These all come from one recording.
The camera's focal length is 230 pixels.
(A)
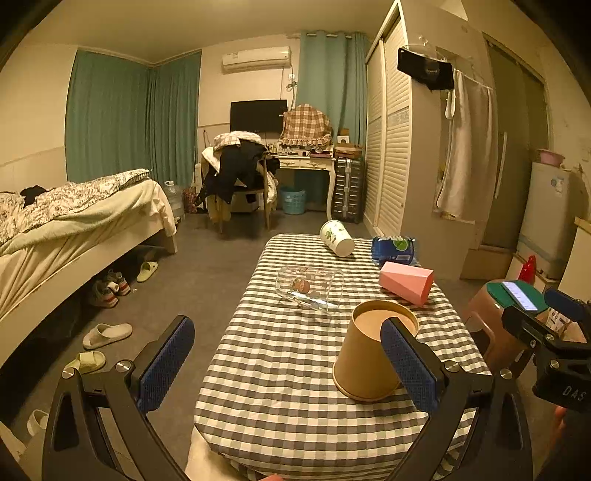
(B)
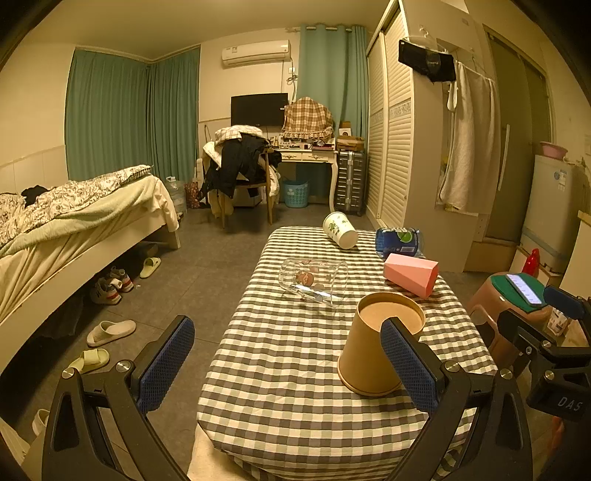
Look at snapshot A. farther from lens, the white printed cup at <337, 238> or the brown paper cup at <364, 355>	white printed cup
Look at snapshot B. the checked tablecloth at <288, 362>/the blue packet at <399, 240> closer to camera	checked tablecloth
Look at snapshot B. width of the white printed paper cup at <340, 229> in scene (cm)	6.2
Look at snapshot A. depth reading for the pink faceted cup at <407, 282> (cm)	35.5
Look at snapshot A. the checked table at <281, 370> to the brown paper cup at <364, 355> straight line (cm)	10.8
